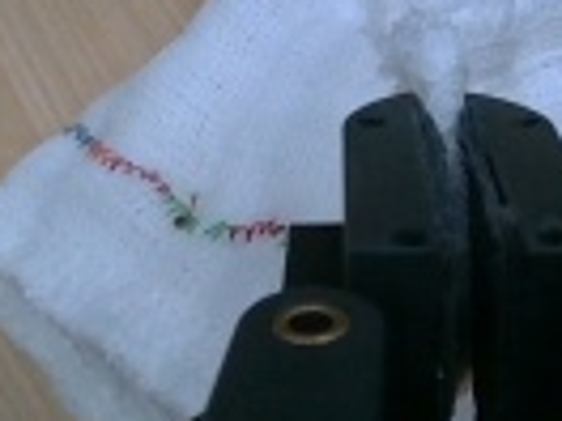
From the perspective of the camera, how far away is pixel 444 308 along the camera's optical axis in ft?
0.260

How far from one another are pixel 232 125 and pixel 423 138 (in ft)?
0.314

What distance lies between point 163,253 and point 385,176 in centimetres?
9.6

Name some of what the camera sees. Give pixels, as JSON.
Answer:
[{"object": "cloth", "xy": [530, 2]}]

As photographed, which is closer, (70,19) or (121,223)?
(121,223)

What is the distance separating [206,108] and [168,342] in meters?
0.050

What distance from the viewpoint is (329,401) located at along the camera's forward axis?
6.4 centimetres

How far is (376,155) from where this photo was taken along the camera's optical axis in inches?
3.72

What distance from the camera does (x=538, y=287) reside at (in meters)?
0.077

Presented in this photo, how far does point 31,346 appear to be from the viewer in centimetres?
17.3

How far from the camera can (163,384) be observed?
0.168 meters

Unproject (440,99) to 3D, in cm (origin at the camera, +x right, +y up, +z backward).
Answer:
(2.0, 1.4, -11.3)

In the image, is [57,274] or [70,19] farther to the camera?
[70,19]

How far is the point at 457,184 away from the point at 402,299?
2.3cm

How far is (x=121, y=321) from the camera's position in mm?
174

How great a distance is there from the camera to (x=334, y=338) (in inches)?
2.79

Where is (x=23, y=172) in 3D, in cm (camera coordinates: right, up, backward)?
(-5.0, 0.8, -18.6)
